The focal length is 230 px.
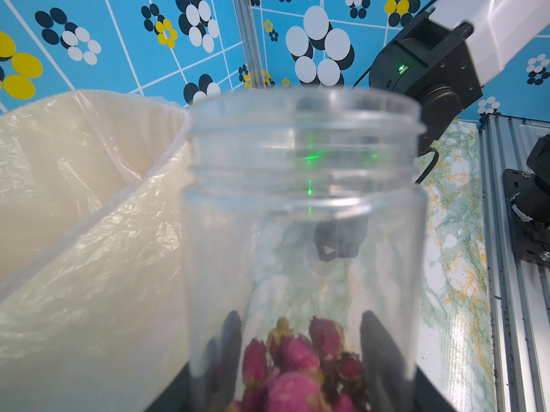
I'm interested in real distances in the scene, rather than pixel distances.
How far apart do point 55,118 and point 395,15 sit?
69.0 cm

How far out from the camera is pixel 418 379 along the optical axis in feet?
0.199

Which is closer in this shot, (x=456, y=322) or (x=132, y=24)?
(x=456, y=322)

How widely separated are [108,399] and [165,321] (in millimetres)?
41

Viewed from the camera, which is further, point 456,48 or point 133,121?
point 133,121

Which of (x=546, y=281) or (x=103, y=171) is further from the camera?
(x=546, y=281)

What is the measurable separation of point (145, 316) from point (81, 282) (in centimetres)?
3.8

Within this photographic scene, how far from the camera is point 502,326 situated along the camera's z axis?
293 millimetres

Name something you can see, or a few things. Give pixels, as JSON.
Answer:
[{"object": "lidless clear jar", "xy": [305, 214]}]

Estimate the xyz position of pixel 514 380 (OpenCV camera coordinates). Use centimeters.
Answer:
(28.7, 19.8, 26.1)

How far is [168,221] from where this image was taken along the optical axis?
14.9cm

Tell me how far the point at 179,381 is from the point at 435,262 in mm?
407

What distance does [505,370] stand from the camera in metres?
0.267

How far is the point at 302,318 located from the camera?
0.310ft

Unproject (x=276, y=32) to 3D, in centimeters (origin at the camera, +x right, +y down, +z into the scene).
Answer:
(0.7, -51.7, 70.9)

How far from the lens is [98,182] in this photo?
0.281 m

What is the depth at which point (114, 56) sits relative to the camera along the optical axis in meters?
0.484

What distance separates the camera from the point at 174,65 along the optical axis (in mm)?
595
